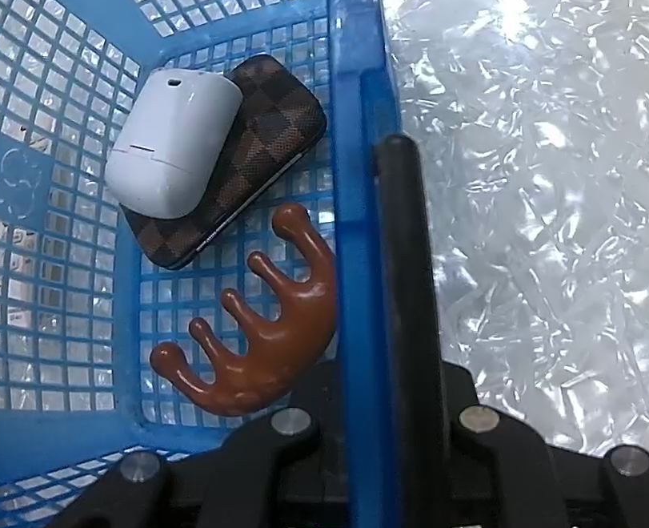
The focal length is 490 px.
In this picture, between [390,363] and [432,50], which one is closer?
[390,363]

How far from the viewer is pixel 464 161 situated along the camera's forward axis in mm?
207

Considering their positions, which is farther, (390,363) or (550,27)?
(550,27)

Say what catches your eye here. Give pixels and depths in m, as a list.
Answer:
- white case (171, 150): 0.196 m

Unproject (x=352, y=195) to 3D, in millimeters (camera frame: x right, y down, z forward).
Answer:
(4, -10, 75)

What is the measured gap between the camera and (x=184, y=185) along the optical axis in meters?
0.198

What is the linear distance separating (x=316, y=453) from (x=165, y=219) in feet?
0.539

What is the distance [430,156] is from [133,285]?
161 millimetres

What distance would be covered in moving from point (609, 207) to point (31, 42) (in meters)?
0.281

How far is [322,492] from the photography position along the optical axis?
0.073m

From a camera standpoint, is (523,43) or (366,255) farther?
(523,43)

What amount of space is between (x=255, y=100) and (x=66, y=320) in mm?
136

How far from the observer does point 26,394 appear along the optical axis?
176mm

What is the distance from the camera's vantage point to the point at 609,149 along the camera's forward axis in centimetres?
18.7

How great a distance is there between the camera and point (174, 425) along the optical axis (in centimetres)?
22.2

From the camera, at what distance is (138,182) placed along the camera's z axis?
19.8 centimetres

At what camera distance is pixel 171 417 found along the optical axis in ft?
0.733

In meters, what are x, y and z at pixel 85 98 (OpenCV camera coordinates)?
(-0.125, -0.080, 0.222)
